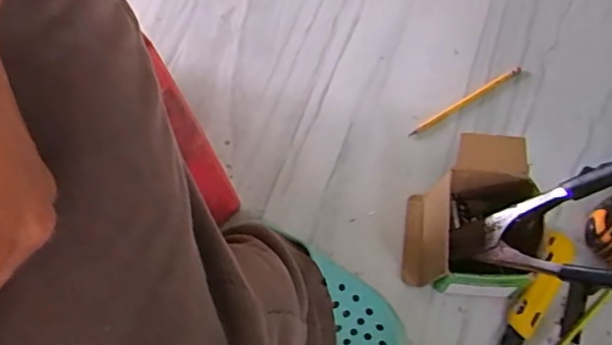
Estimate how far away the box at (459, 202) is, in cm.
69.3
